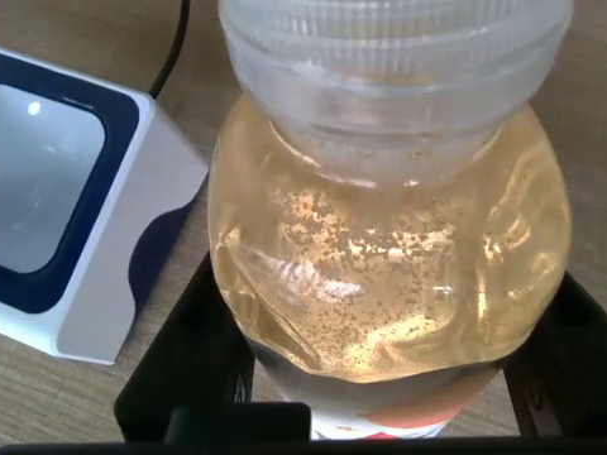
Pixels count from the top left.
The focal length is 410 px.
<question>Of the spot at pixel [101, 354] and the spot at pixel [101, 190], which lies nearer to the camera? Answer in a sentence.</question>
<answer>In this photo, of the spot at pixel [101, 354] and the spot at pixel [101, 190], the one closer to the camera is the spot at pixel [101, 190].</answer>
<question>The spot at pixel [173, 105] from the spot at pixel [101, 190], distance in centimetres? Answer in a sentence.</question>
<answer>The 3D distance between the spot at pixel [173, 105] and the spot at pixel [101, 190] comes to 9.7 centimetres.</answer>
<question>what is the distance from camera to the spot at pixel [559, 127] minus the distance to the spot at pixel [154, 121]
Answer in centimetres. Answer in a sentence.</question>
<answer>The depth of the spot at pixel [559, 127] exceeds that of the spot at pixel [154, 121] by 6.4 centimetres.</answer>
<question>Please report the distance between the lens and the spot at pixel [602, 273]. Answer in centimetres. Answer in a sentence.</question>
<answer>The scene depth at the spot at pixel [602, 273] is 19.1 centimetres.</answer>
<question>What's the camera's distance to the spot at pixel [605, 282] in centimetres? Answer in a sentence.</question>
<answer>Looking through the camera, the spot at pixel [605, 282] is about 19.0 centimetres away.</answer>
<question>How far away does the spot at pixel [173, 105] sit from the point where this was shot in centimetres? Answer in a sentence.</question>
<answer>From the lens, the spot at pixel [173, 105] is about 23.0 centimetres away.</answer>
